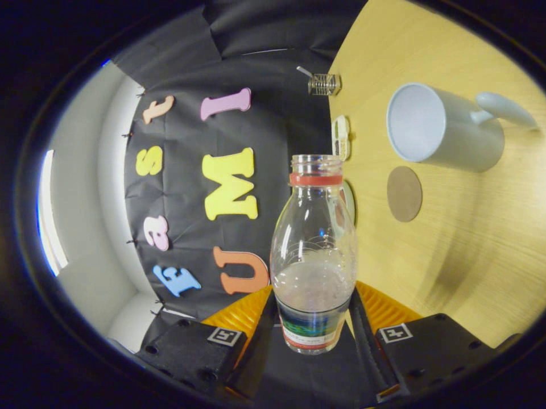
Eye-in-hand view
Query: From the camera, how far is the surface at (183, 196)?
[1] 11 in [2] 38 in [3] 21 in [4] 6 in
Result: 2
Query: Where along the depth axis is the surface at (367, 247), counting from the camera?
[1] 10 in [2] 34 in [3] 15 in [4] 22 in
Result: 3
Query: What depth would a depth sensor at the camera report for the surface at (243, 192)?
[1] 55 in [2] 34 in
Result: 2
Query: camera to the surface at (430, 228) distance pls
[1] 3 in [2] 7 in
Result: 2
